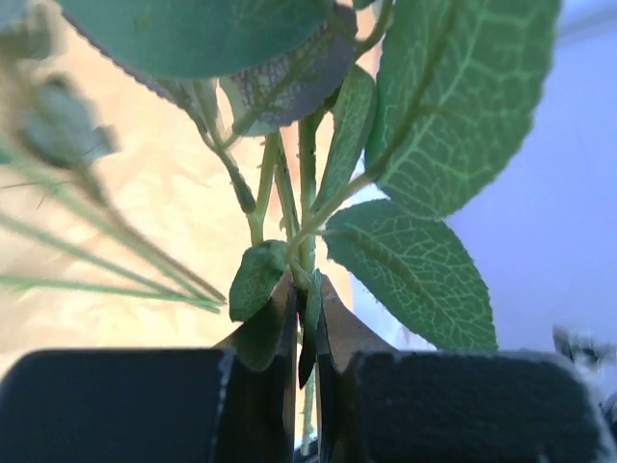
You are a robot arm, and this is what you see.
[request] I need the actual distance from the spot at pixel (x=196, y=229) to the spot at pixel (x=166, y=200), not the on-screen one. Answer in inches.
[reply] Best guess: 1.7 in.
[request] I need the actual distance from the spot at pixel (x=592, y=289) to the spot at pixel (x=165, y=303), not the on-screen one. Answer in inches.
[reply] Best guess: 29.5 in.
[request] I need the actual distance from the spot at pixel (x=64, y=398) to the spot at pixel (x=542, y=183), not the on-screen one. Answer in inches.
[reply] Best guess: 34.7 in.
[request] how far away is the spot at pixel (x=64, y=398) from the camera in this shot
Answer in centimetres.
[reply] 3.2 cm from the camera.
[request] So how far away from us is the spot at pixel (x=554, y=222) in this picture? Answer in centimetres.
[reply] The camera is 74.0 cm from the spot at pixel (x=554, y=222).
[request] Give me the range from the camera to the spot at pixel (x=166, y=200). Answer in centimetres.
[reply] Roughly 36.6 cm from the viewpoint.
